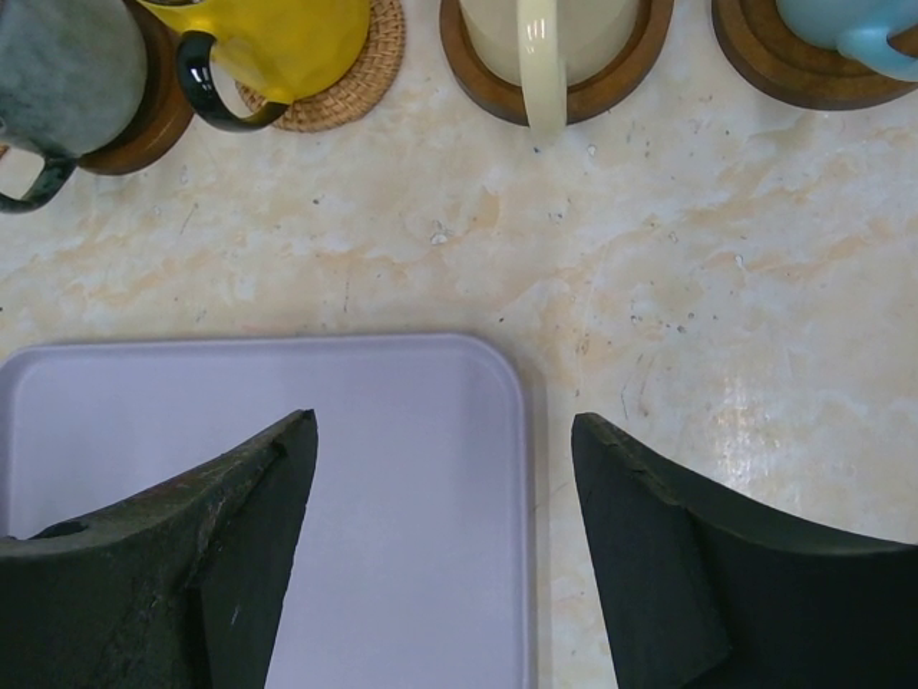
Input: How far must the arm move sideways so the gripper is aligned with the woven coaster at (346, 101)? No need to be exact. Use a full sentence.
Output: The left/right gap between the gripper fingers and the woven coaster at (346, 101) measures 54 millimetres left.
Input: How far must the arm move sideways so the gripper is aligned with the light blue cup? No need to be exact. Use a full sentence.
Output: The left/right gap between the gripper fingers and the light blue cup measures 155 millimetres right.
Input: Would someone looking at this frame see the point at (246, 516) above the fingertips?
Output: No.
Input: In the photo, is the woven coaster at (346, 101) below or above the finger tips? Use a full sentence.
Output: The woven coaster at (346, 101) appears above the finger tips in the photo.
